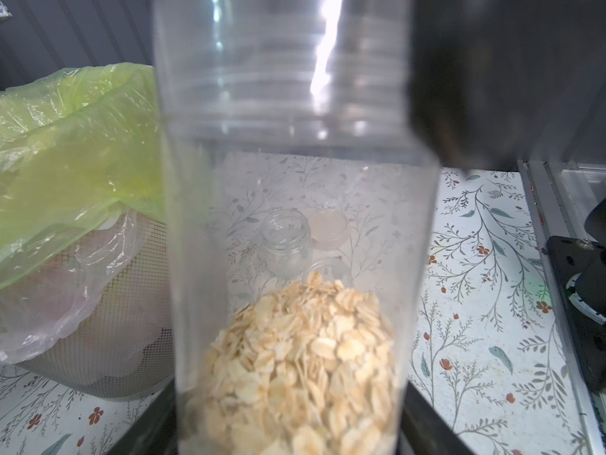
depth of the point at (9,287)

0.147 m.

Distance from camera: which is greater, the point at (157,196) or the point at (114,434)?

The point at (114,434).

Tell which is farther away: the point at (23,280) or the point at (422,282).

The point at (422,282).

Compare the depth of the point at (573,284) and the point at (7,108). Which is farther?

The point at (573,284).

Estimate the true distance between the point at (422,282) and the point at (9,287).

0.417 m.

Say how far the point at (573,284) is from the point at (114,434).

0.563 m.

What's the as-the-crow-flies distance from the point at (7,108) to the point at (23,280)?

0.247 m.

